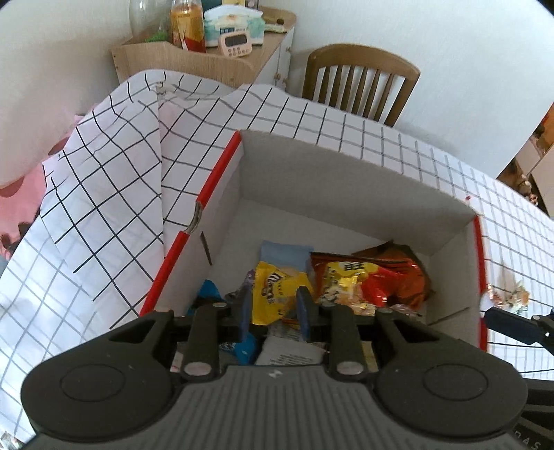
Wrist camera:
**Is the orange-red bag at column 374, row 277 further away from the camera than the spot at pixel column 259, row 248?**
no

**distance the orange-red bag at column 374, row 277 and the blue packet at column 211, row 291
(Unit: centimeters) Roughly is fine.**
15 cm

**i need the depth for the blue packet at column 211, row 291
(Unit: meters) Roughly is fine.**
0.24 m

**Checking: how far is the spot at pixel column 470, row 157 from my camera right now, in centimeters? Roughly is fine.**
103 cm

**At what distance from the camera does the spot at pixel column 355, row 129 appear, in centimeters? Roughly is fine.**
43 cm

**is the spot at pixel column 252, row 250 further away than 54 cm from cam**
no

